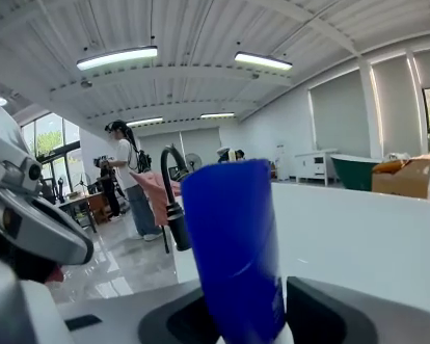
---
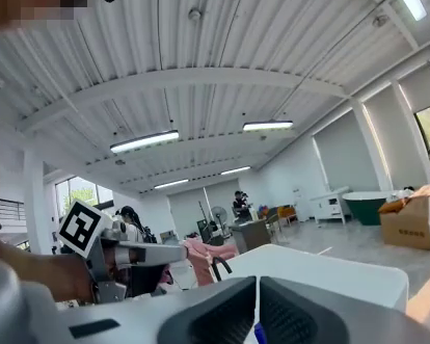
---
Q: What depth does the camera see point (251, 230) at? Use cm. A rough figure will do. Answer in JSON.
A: {"answer_cm": 255}
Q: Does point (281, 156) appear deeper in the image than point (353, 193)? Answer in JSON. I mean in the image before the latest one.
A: {"answer": true}
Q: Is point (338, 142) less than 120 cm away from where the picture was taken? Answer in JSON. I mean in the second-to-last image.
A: {"answer": false}
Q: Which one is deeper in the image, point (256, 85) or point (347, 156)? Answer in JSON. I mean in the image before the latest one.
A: {"answer": "point (256, 85)"}
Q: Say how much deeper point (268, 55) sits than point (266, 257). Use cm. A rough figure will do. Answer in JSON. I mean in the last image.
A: {"answer_cm": 60}
